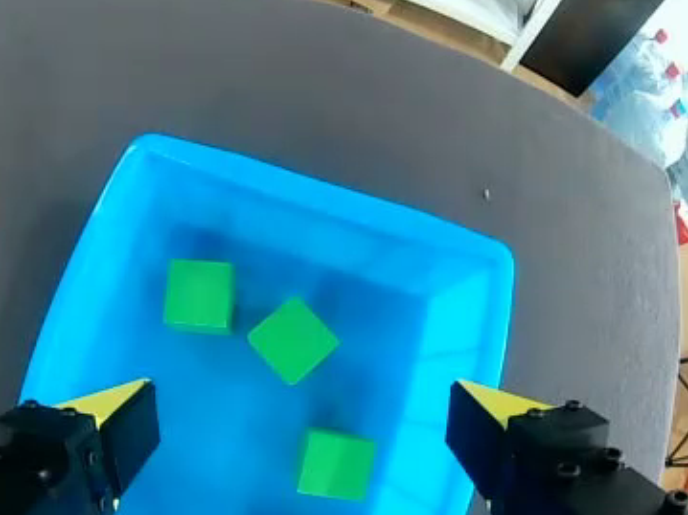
[request] Not the length, the width: how wide is the green cube seen at (x=294, y=339)? Round it. Don't use digits.
[reply] three centimetres
[request] How far into the scene is the green cube seen at (x=294, y=339), counting from the camera? Round it. Don't use digits.
[reply] seventeen centimetres
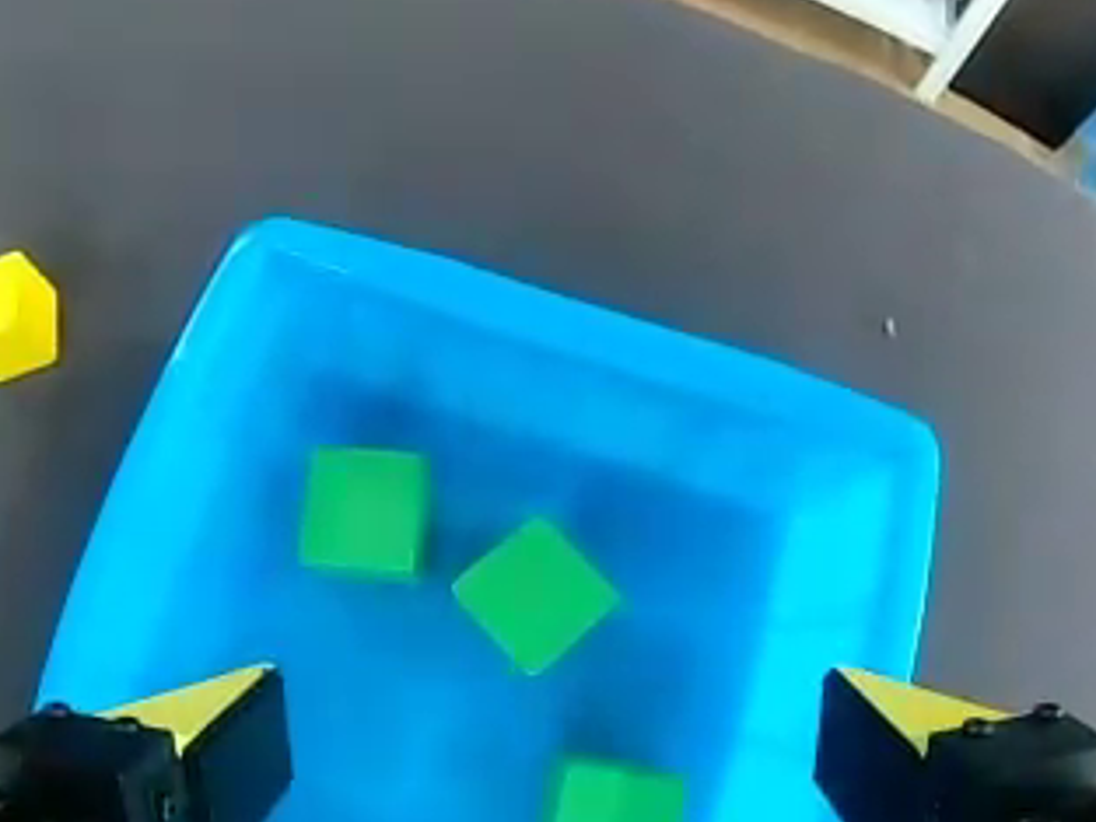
[request] How far into the scene is the yellow cube seen at (x=1, y=302), counting from the camera? Round it. Don't use digits.
[reply] eighteen centimetres
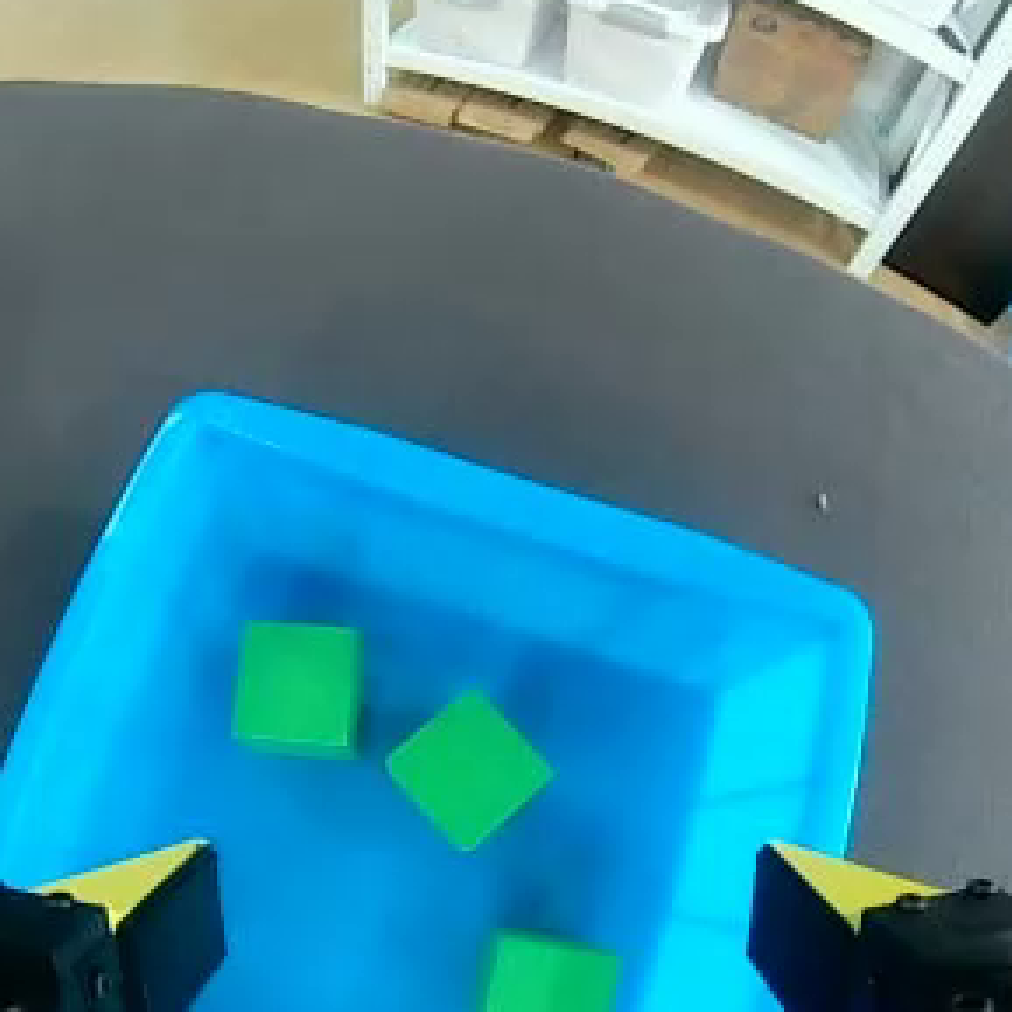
[request] How far into the scene is the green cube seen at (x=470, y=768), counting from the camera? Round it. Don't use digits.
[reply] seventeen centimetres
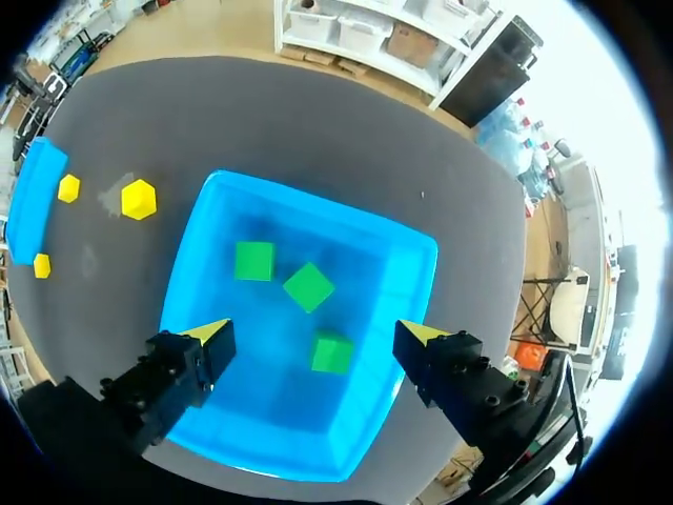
[request] How far into the scene is the green cube seen at (x=307, y=286), counting from the camera? Round it. Don't use digits.
[reply] sixteen centimetres
